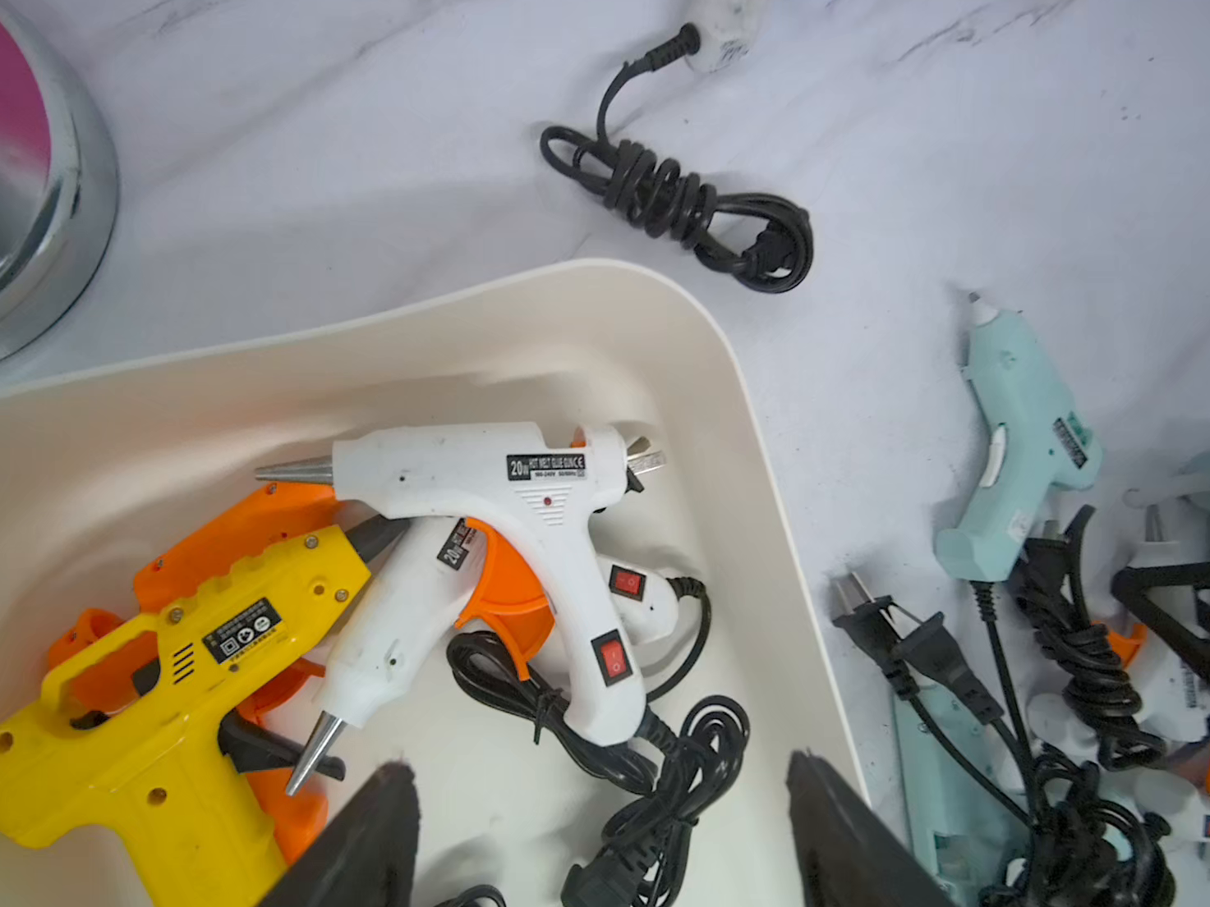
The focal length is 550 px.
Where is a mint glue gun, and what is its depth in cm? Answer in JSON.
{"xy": [1046, 452], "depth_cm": 28.7}
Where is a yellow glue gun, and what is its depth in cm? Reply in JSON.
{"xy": [137, 773], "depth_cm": 15.8}
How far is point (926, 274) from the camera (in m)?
0.300
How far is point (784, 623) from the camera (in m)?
0.202
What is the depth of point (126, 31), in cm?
21.3
